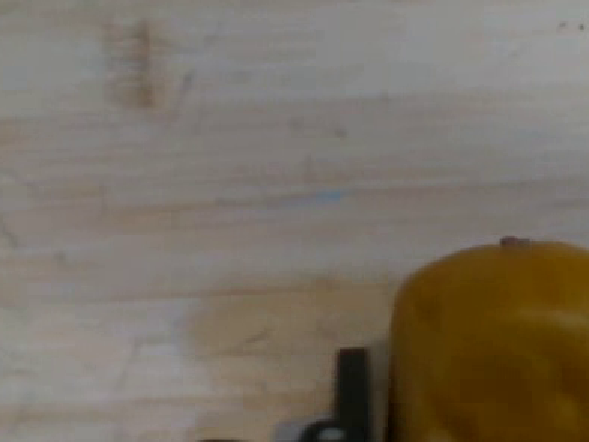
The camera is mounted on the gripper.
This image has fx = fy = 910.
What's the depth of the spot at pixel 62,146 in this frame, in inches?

Somewhere near 9.7 in.

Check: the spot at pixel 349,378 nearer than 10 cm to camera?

Nope

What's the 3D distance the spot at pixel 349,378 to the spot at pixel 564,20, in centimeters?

They're about 12.1 cm apart.

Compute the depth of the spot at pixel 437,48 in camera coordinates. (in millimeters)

238 mm, roughly.

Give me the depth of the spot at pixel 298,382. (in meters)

Around 0.227 m.

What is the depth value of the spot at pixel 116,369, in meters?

Looks like 0.233 m.

